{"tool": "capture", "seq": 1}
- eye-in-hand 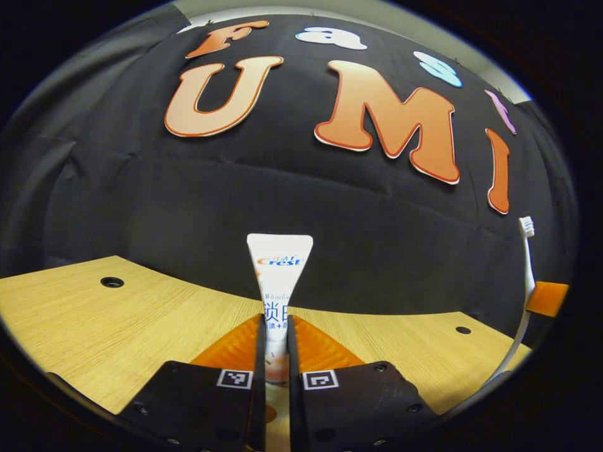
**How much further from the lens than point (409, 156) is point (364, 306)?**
61 mm.

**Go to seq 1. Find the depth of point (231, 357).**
71 mm.

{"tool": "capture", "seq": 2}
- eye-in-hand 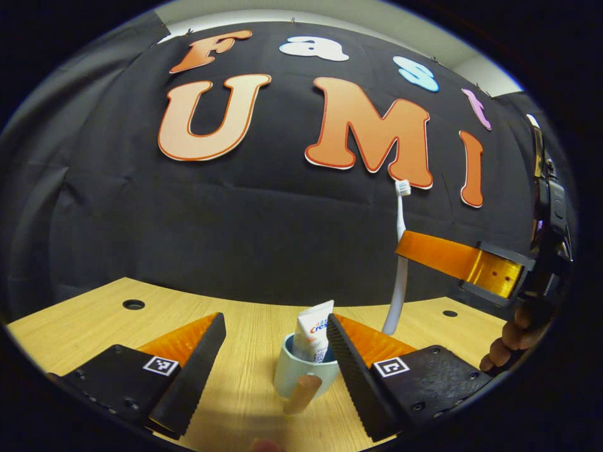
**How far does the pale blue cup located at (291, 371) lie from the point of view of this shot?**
189 mm.

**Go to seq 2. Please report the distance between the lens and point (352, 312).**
520 mm.

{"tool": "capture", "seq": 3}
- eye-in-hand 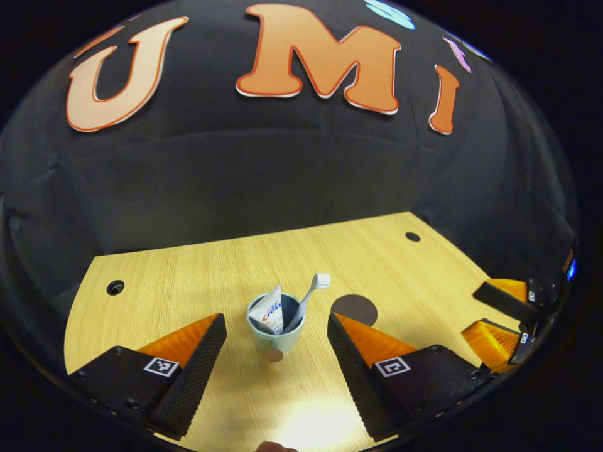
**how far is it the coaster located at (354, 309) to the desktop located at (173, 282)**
424 mm.

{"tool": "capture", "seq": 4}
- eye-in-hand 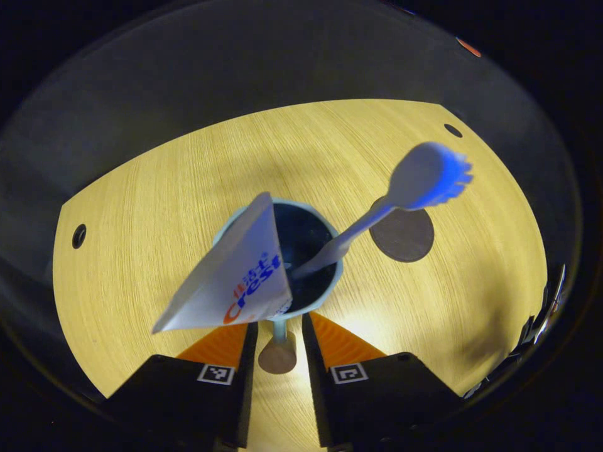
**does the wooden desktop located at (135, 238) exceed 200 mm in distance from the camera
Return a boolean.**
True

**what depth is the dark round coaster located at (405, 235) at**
301 mm.

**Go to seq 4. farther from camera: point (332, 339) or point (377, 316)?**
Point (377, 316).

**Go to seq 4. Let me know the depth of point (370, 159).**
372 mm.

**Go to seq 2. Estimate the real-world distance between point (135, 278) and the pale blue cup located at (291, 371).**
563 mm.

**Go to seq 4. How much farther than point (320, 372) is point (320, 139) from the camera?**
316 mm.

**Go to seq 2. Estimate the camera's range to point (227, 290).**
498 mm.

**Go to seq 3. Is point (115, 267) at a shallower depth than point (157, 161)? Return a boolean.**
False

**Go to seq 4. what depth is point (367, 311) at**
254 mm.

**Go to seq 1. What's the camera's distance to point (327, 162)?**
407 mm.

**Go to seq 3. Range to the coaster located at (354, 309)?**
380 mm.

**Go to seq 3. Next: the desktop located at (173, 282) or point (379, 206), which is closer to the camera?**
The desktop located at (173, 282).

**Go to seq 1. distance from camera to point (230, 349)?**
78 mm.

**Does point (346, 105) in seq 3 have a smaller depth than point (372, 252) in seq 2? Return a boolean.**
True

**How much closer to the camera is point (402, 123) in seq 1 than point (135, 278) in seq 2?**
62 mm.

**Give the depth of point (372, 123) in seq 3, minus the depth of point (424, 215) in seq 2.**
-105 mm.

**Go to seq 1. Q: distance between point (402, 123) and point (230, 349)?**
544 mm.

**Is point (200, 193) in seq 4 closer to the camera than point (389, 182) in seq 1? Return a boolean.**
True

